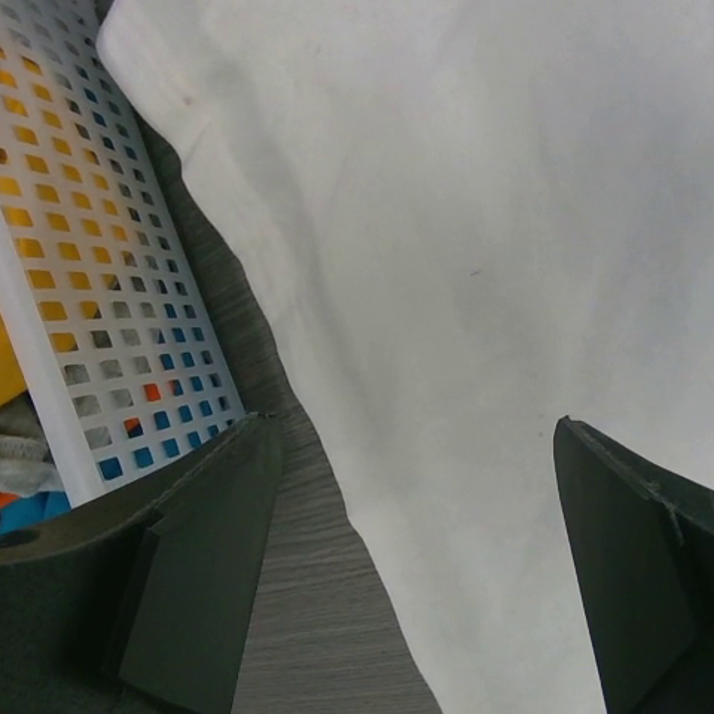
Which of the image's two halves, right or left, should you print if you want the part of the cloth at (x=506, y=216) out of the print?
left
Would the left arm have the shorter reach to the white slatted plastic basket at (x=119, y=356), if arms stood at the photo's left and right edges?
yes
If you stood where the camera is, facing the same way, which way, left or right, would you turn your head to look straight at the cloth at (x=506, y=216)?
right
